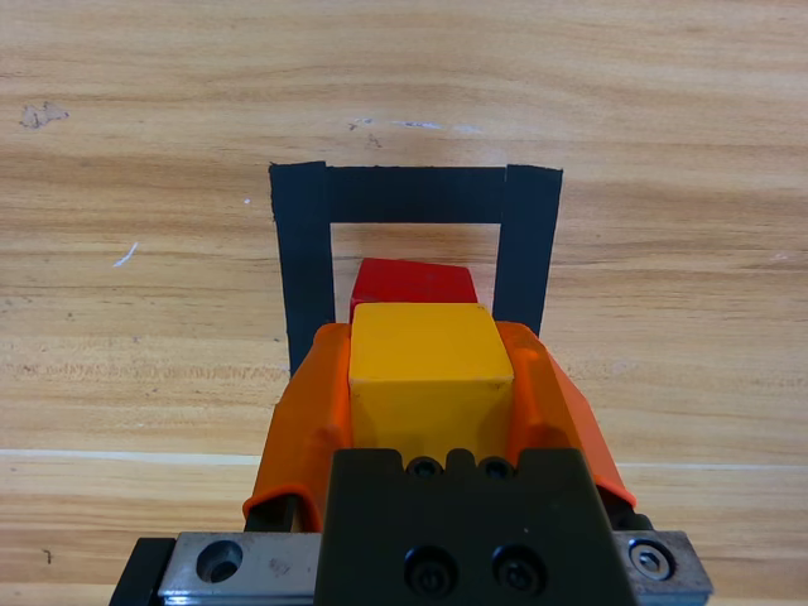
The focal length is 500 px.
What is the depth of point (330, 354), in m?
0.12
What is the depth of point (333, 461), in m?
0.08
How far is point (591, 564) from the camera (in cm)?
6.5
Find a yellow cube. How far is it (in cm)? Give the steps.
Pixel: (431, 373)
Edge pixels: (350, 383), (511, 383)
Span in the image = 511 − 350 = 161 px
Physical span ≈ 3.8 cm
Distance = focal length × physical span / span in the image = 500 × 3.8 / 161 = 11.8 cm
